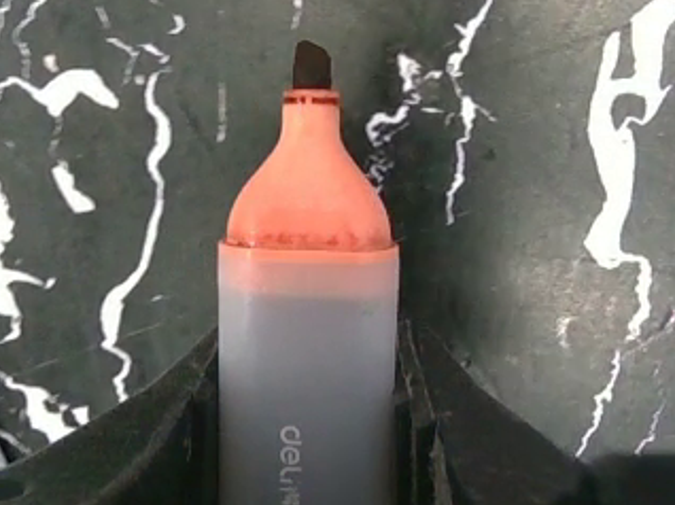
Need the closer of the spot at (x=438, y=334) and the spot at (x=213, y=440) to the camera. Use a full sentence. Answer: Between the spot at (x=213, y=440) and the spot at (x=438, y=334), the nearer to the camera turns out to be the spot at (x=213, y=440).
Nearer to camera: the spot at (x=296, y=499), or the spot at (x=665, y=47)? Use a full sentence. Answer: Checking the spot at (x=296, y=499) against the spot at (x=665, y=47), the one with less depth is the spot at (x=296, y=499).
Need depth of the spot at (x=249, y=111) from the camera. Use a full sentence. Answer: From the lens, the spot at (x=249, y=111) is about 16.4 centimetres away.
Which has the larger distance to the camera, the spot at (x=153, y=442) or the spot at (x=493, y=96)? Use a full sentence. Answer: Measured from the camera, the farther of the spot at (x=153, y=442) and the spot at (x=493, y=96) is the spot at (x=493, y=96).
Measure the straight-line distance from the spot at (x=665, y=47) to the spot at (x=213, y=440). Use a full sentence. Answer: The distance from the spot at (x=665, y=47) to the spot at (x=213, y=440) is 10.9 centimetres.
